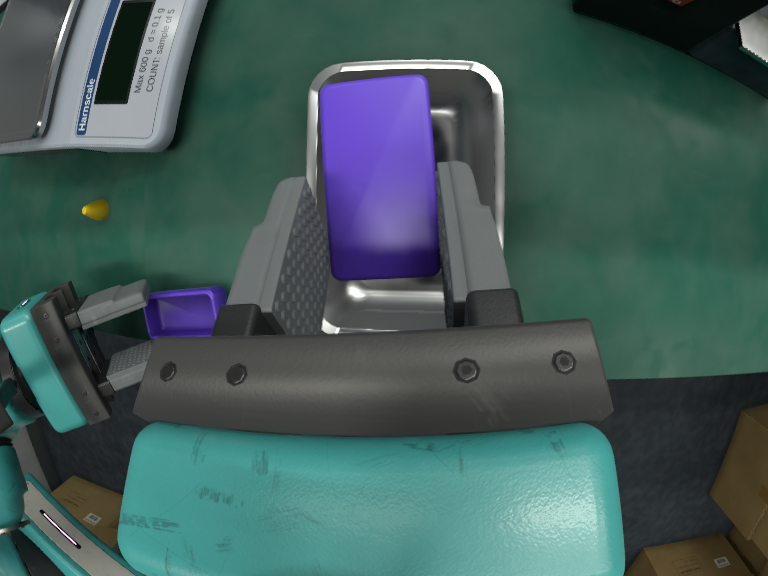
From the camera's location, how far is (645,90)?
0.191 metres

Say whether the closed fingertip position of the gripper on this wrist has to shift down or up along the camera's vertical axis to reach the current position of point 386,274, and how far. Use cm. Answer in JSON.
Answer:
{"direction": "down", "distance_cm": 2.2}

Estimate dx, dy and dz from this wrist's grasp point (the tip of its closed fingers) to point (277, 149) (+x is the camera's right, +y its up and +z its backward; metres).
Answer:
(-0.068, 0.064, -0.100)

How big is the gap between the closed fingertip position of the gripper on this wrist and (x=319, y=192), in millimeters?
86

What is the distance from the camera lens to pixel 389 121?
0.126 meters

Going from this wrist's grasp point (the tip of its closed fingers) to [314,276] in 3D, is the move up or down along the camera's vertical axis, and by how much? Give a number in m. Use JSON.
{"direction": "down", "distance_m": 0.023}

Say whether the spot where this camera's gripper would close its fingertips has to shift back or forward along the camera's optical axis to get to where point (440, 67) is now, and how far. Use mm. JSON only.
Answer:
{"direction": "forward", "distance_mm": 52}

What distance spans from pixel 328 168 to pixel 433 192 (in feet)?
0.128

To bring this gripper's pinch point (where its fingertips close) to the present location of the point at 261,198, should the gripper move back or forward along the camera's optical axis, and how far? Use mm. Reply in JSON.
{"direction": "forward", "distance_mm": 107}

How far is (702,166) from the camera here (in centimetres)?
19.4

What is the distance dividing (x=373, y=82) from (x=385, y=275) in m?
0.072

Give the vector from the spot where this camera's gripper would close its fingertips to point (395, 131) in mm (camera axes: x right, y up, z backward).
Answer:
(6, 29, 2)

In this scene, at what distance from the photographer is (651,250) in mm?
212

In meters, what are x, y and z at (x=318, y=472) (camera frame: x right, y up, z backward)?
(-0.010, -0.029, -0.055)

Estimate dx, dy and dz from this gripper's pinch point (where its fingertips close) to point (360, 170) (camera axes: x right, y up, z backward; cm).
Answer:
(-0.7, 1.6, -0.2)

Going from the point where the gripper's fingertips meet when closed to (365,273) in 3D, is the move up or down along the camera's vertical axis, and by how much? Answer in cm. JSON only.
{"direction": "down", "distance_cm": 2.1}

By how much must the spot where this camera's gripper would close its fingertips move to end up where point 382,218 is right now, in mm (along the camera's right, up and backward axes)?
(1, -2, -4)

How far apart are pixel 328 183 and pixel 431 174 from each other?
3.7 centimetres

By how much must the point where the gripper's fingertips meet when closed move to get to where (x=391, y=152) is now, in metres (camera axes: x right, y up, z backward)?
(0.005, 0.022, 0.000)

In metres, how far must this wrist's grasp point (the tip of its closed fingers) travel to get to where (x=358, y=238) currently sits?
0.013
